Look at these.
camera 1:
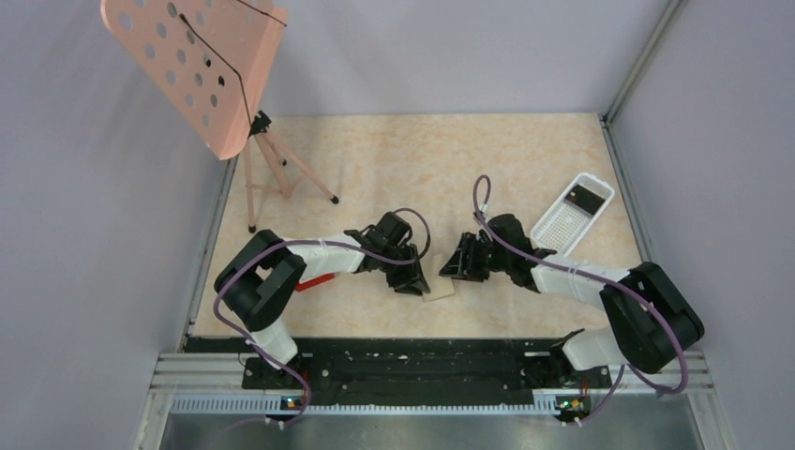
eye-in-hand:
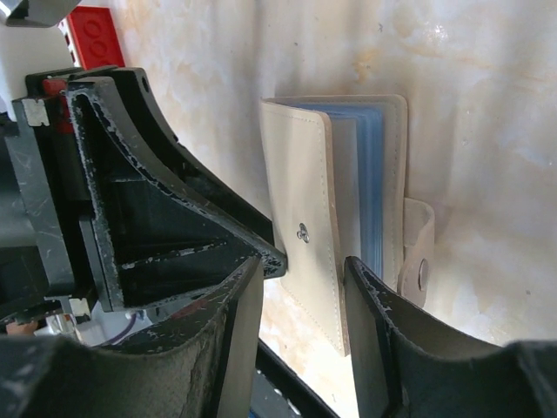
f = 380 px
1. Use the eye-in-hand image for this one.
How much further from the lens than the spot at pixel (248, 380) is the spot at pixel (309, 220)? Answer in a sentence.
The spot at pixel (309, 220) sits deeper in the scene than the spot at pixel (248, 380), by 49 mm.
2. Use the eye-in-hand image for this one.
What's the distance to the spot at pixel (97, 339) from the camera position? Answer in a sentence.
The photo places the spot at pixel (97, 339) at a depth of 804 mm.
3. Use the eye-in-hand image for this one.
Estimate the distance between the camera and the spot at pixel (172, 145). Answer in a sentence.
The spot at pixel (172, 145) lies at roughly 198 mm from the camera.
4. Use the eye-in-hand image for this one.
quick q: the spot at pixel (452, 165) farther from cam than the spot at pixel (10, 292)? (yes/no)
No
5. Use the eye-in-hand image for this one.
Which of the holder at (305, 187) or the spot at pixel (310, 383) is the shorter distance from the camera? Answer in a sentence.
For the holder at (305, 187) versus the spot at pixel (310, 383), closer to the camera is the holder at (305, 187).
